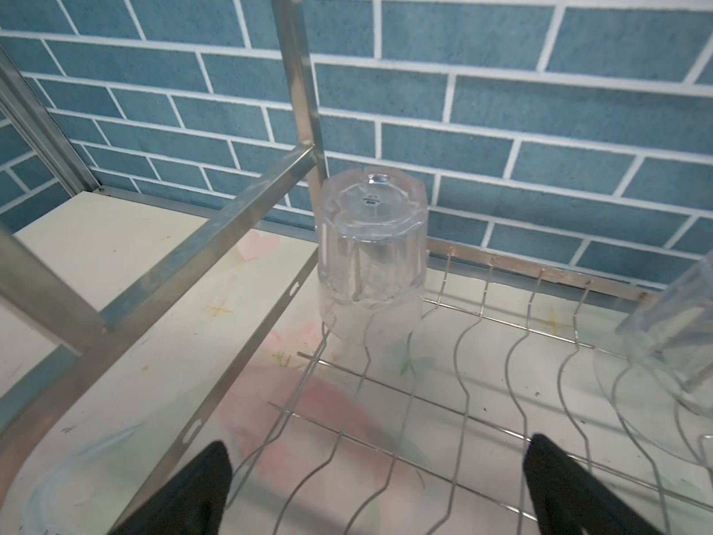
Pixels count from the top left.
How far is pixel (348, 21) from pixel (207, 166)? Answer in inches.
10.2 in
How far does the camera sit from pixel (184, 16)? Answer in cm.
29.7 cm
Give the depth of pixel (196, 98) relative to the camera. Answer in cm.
35.0 cm
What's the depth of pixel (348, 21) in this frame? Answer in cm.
24.8 cm
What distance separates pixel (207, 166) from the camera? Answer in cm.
41.4 cm
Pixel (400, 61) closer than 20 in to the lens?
Yes
